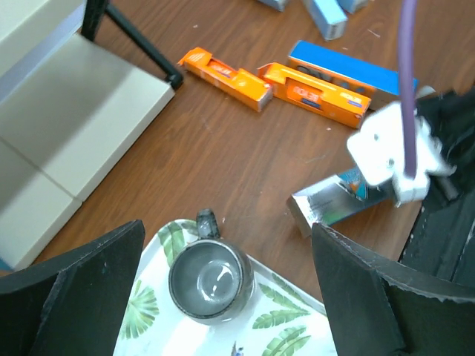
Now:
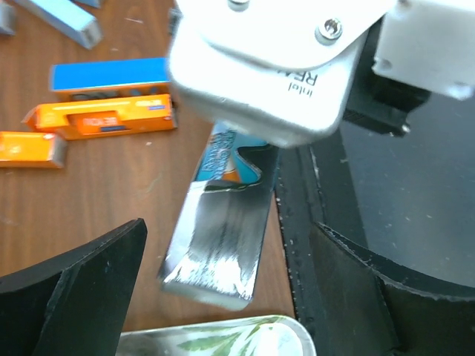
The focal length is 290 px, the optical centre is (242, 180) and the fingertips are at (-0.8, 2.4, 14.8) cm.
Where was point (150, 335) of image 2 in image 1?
[247, 260]
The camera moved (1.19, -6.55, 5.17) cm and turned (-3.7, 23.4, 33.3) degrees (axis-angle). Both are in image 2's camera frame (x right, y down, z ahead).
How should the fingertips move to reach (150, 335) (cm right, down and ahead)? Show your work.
Match in image 1: (247, 260)
Lens distortion: small
Corrected for the turn = (247, 260) rotated by (3.7, -23.4, -33.3) degrees = (172, 262)
Disparity in y = 262 - 335 = -73 px
Pixels from centre = 262 - 180 = 82 px
Depth = (focal length × move down - pixels from centre × move ahead) / disparity = (290 × (-6.55) - 82 × 5.17) / (-73) = (-1899.5 - 423.94) / (-73) = -2323.44 / (-73) = 31.8 cm
Right of the camera ≈ -10.2 cm
Down from the camera ≈ 17.2 cm
From the fingertips = (right, down, depth) - fingertips = (-10.2, 17.2, 31.8) - (-0.8, 2.4, 14.8) = (-9.4, 14.8, 17.0) cm
If I closed now, would that point be between the fingertips? no
